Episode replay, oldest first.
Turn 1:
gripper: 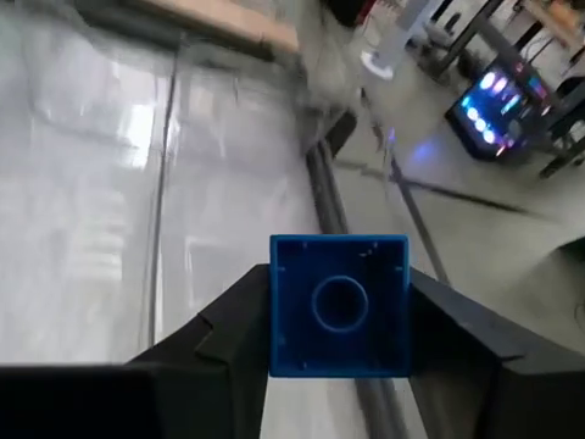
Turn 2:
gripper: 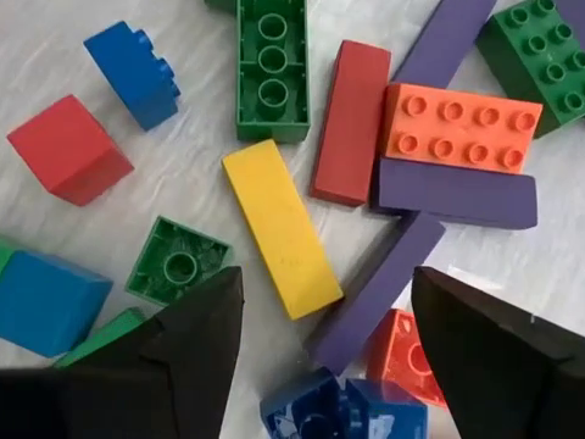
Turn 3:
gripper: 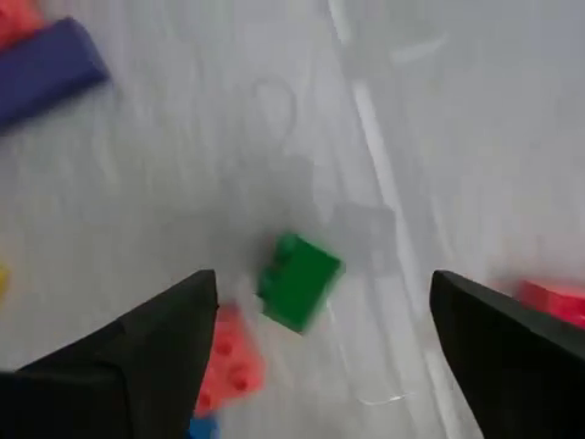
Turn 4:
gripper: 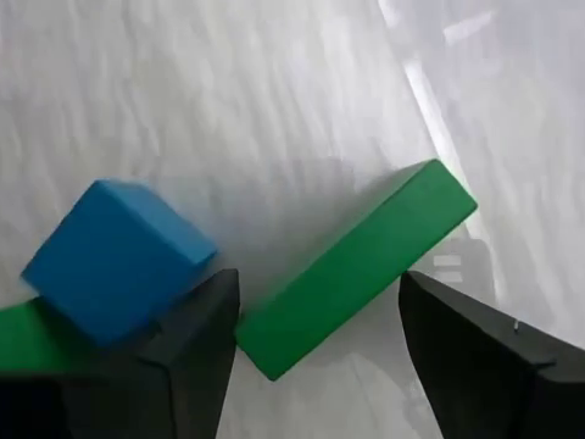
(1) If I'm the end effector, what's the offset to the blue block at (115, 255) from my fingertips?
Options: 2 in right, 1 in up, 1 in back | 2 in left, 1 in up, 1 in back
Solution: 2 in left, 1 in up, 1 in back
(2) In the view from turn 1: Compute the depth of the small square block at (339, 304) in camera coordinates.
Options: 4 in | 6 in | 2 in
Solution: 4 in
